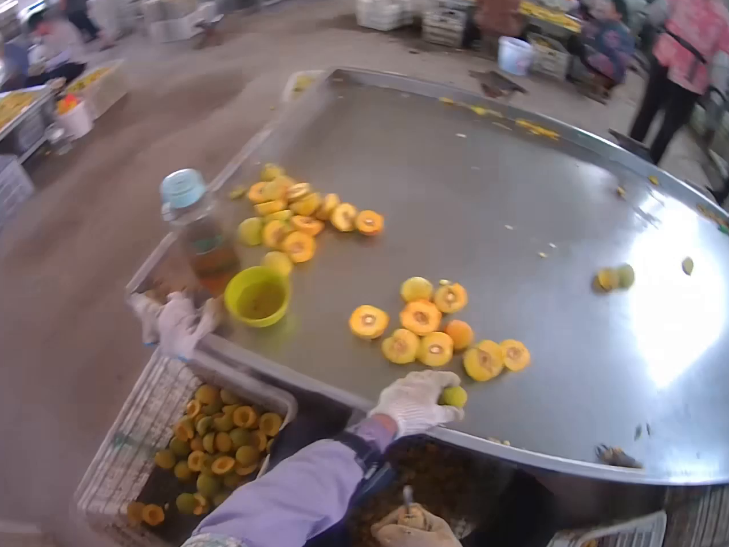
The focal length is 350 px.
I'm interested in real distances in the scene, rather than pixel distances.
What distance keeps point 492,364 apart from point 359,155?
2.074 feet

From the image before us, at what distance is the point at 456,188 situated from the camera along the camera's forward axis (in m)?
0.863

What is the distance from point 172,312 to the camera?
0.539 meters

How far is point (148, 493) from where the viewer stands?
2.319 ft

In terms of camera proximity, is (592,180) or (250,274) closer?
(250,274)

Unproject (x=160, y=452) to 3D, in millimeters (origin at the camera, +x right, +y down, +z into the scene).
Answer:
(-537, 513, 760)

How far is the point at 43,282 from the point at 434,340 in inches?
89.90

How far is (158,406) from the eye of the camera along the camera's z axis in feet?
2.378

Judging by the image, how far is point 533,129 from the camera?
3.508ft

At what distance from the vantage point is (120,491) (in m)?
0.602

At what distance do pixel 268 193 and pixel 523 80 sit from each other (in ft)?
7.202

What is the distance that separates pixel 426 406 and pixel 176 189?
1.622 feet

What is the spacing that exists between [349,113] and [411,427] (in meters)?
0.929

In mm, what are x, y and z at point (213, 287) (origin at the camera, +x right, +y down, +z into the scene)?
(-308, 31, 677)

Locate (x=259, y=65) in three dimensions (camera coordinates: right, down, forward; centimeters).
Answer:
(-72.9, -154.4, 219.0)

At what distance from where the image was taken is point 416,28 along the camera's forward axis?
252.9 centimetres

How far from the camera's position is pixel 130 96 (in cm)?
192.0

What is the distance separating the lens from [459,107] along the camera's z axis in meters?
1.083

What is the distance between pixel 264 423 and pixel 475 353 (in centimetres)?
55.4
